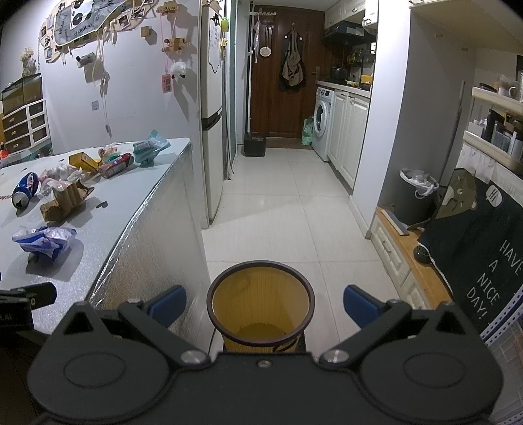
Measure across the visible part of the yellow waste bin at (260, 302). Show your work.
Actual size ≈ 24.3 cm
Opposite edges: (206, 306), (314, 306)
Size in pixels = 314 - 206 = 108 px
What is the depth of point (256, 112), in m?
3.06
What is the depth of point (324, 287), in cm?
121.9
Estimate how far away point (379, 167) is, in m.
1.37
